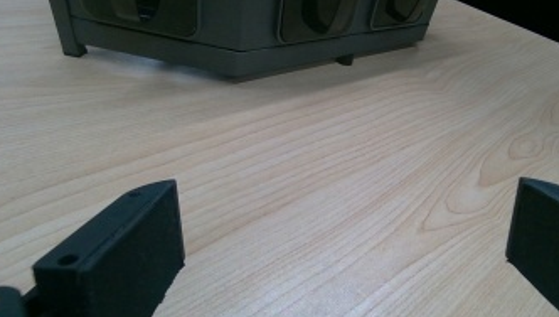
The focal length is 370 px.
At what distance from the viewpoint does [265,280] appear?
0.163 m

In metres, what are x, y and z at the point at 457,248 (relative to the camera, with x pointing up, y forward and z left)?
(-0.049, 0.191, -0.097)

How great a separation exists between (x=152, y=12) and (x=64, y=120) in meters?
0.093

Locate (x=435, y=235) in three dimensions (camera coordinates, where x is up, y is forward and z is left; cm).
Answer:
(-4.3, 19.7, -8.7)

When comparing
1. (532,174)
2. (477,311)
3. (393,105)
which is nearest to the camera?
(477,311)

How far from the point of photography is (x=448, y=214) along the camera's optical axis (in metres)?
0.211

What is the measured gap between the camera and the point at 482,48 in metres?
0.464

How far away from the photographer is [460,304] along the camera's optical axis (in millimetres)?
164

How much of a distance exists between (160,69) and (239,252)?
18.9 cm

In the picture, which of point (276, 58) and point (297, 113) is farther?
point (276, 58)

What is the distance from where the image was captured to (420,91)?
338 mm

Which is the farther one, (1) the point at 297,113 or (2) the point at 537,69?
(2) the point at 537,69

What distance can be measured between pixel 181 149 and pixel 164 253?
150 millimetres

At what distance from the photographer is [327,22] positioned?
11.72 inches

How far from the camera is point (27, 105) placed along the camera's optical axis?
0.242 metres

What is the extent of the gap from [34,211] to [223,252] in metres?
0.090

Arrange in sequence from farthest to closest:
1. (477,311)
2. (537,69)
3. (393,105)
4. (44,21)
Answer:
(537,69) > (44,21) > (393,105) > (477,311)

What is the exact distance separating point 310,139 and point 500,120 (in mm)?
188

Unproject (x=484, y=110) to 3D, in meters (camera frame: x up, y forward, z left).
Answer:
(0.044, 0.325, -0.189)

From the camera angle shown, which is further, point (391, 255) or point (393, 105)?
point (393, 105)

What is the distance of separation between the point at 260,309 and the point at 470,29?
53.4 centimetres

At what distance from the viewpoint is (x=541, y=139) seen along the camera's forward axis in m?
0.298

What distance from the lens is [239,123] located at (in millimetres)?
258
